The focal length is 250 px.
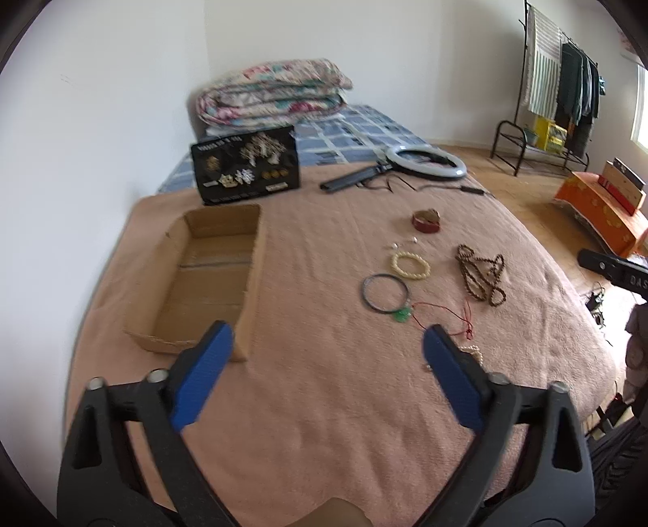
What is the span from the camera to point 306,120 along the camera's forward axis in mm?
1084

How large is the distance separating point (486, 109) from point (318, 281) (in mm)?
2217

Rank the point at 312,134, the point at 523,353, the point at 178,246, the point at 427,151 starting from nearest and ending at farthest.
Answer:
the point at 523,353 < the point at 178,246 < the point at 427,151 < the point at 312,134

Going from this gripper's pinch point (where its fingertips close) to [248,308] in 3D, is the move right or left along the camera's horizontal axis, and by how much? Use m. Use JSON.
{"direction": "left", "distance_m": 0.088}

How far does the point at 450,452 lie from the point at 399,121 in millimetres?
1897

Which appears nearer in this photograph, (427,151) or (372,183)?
(372,183)

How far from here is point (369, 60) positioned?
125.5cm

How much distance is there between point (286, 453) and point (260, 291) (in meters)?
0.226

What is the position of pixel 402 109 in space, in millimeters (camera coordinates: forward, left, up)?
(1527, -562, 1062)

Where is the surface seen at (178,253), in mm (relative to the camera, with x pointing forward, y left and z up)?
(392, 262, 4)

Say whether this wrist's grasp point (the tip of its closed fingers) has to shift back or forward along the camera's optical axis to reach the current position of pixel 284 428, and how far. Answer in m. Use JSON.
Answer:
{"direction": "forward", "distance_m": 0.087}

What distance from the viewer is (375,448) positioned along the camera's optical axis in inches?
7.83

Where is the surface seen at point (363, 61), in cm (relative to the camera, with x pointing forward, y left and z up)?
(125.3, -25.3, 127.0)

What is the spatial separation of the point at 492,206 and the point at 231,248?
60.1cm

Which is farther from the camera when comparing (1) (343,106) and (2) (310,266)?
(1) (343,106)

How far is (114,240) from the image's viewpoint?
1.457ft

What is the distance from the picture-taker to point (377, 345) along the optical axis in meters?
0.289

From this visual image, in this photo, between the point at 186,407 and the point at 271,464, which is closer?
the point at 186,407

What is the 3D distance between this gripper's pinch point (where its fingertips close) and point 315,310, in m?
0.202

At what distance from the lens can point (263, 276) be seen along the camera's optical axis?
37.5 cm

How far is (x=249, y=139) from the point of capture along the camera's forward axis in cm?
47.1

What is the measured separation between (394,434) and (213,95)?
126.7 cm

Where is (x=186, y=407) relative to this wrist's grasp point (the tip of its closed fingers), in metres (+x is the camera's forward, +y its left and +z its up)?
(-0.068, 0.046, -0.015)

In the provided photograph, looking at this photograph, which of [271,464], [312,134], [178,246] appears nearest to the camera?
[271,464]

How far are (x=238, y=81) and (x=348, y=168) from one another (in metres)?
0.735

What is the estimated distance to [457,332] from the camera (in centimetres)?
29.2

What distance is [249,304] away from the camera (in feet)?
0.925
